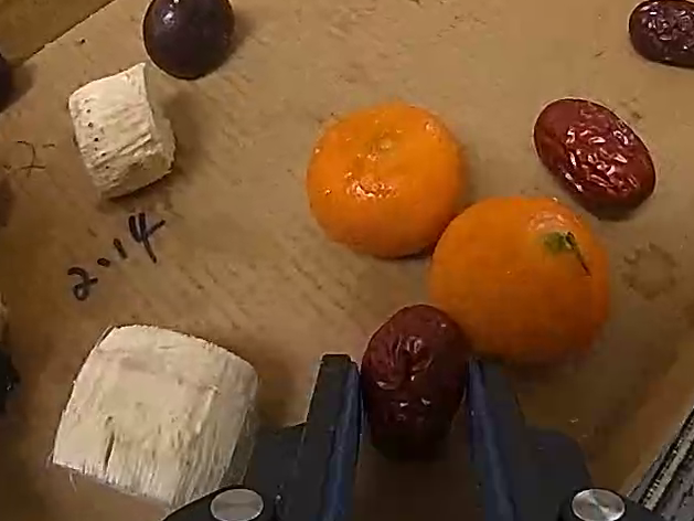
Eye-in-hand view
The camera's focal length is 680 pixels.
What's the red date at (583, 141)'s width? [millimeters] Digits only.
21
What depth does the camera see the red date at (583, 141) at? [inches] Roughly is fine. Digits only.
6
